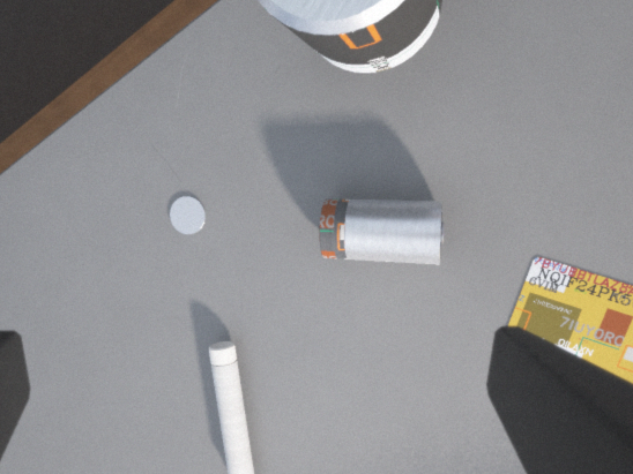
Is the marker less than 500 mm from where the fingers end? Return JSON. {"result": true}
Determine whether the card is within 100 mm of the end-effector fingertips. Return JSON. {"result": false}
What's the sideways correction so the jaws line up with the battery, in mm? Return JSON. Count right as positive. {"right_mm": 65}
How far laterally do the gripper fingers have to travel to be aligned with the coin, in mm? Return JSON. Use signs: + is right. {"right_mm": -43}
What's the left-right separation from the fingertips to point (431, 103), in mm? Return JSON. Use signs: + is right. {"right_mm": 95}
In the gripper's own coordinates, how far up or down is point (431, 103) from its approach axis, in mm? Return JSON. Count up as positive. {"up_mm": 17}
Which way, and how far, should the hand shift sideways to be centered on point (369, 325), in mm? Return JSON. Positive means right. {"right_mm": 66}
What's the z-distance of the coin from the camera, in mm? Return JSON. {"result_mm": 353}
